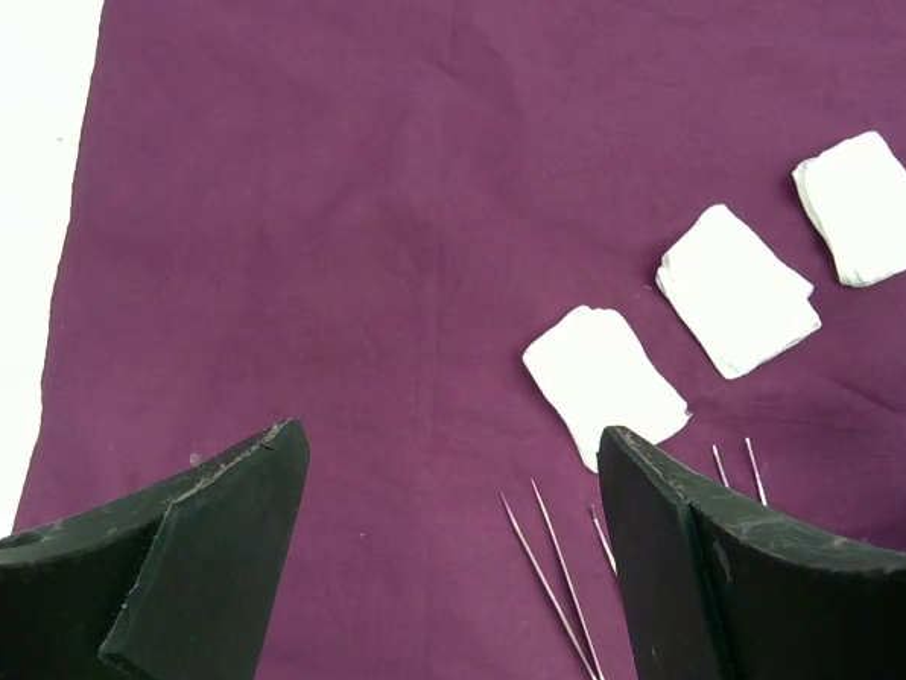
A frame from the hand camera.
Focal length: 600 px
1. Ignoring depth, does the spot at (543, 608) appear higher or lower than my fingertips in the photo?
Lower.
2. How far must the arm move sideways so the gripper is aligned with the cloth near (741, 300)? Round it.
Right by 14 cm.
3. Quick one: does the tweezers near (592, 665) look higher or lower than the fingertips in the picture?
Lower.
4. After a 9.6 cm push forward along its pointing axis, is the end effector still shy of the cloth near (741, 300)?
Yes.
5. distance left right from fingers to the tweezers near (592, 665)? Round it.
Right by 6 cm.
